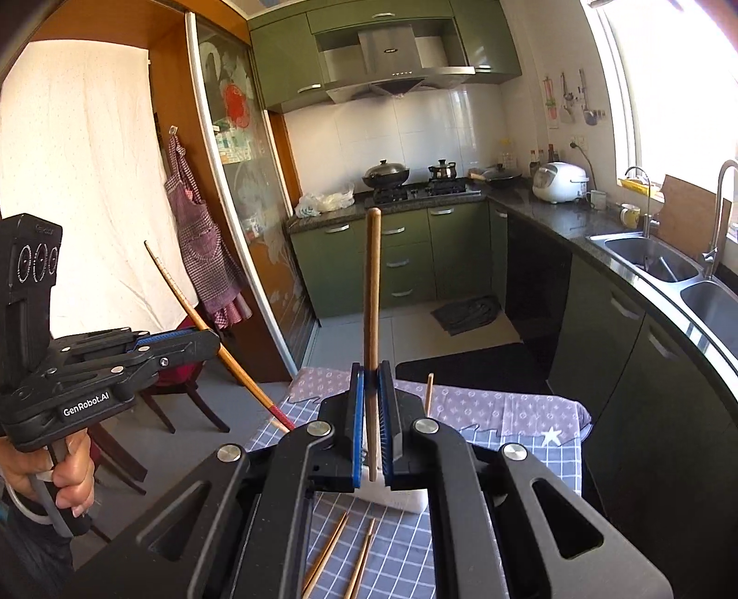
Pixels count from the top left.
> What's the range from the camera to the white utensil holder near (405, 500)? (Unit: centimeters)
29.0 centimetres.
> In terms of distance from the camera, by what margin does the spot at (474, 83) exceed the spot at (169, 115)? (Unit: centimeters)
72.2 centimetres.
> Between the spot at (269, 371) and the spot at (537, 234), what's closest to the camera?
The spot at (537, 234).
